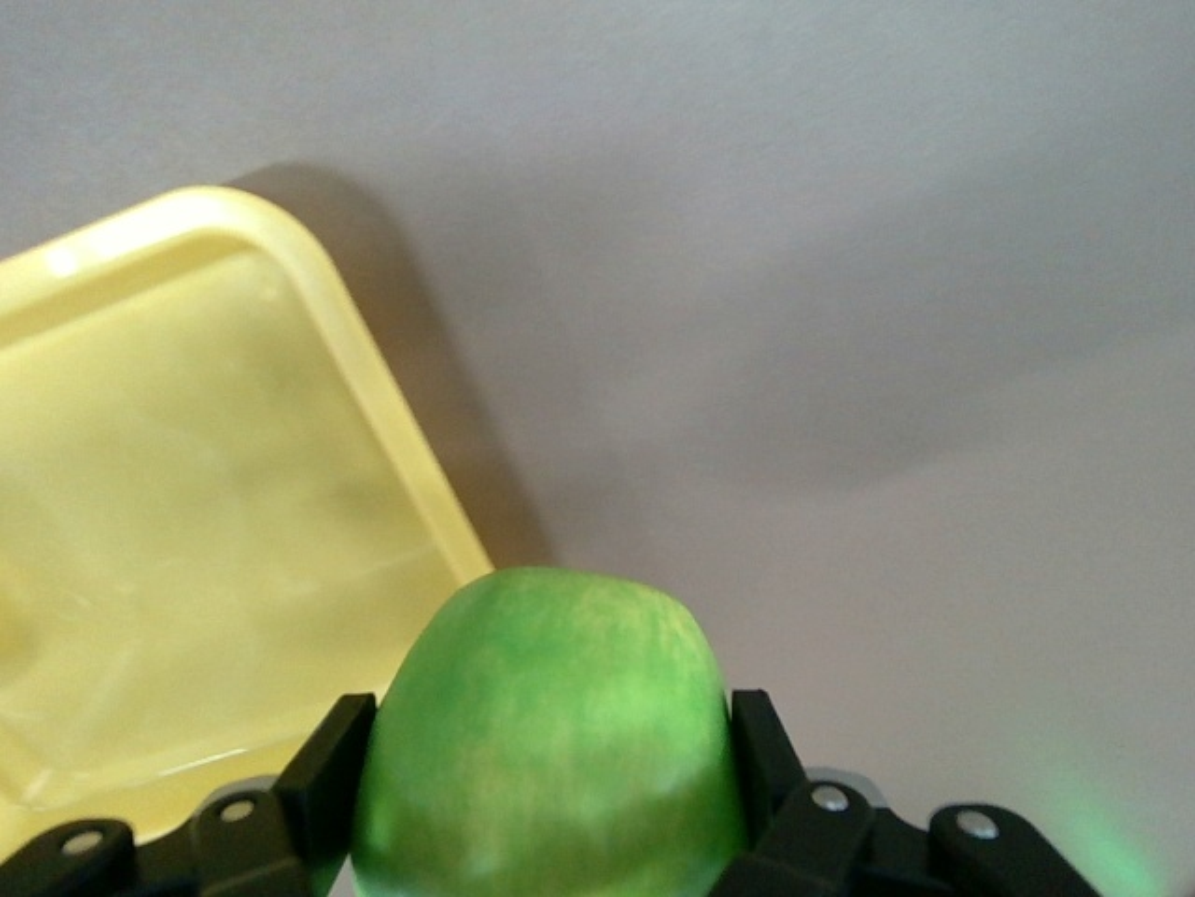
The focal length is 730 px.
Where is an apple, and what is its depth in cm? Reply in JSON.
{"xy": [549, 757], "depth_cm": 11.7}
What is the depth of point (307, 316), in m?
0.259
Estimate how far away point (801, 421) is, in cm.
28.9
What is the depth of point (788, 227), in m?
0.253
